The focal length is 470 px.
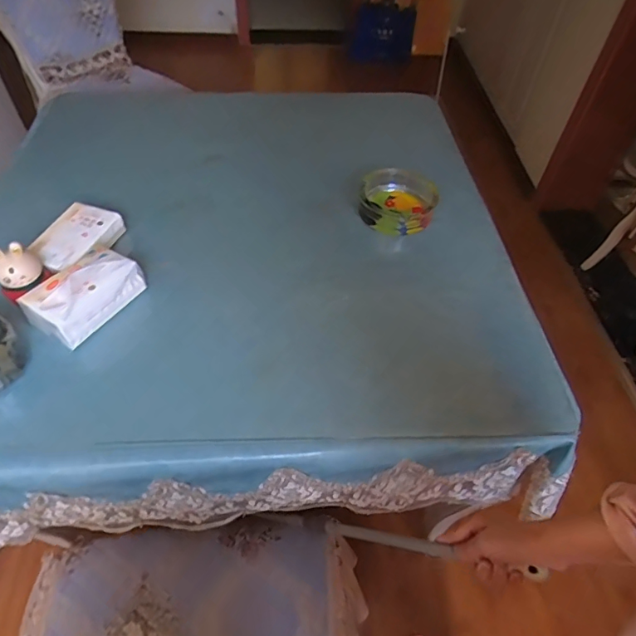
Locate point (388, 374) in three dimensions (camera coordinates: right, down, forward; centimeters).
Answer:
(11.1, 8.8, 74.6)

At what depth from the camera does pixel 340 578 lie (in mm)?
847

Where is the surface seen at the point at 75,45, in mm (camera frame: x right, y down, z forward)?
(-954, -1075, 1865)

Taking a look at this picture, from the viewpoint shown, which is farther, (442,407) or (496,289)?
(496,289)

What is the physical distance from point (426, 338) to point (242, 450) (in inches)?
14.20

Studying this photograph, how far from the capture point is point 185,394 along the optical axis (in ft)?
2.70

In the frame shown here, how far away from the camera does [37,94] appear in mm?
1906

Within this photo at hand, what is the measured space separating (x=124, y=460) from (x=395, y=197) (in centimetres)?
71.9

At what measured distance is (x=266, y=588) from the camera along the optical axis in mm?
819

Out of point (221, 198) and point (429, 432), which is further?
point (221, 198)

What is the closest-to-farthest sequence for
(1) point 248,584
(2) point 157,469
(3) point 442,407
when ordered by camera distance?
(2) point 157,469, (3) point 442,407, (1) point 248,584

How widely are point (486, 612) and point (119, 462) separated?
45.35 inches

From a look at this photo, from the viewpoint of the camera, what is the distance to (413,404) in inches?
29.21

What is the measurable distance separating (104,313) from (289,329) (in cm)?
29.3

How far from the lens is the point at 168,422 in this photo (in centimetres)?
82.2

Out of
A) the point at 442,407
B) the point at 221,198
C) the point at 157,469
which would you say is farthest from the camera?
the point at 221,198

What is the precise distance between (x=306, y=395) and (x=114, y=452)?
0.30m

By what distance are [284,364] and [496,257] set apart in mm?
460

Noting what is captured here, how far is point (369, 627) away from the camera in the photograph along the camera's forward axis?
1.32 m

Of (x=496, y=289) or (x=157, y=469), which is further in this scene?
(x=496, y=289)

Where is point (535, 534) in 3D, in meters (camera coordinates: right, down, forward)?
(0.231, 0.229, 0.501)

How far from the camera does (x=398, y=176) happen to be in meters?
1.02

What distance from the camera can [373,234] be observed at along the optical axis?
0.95 metres
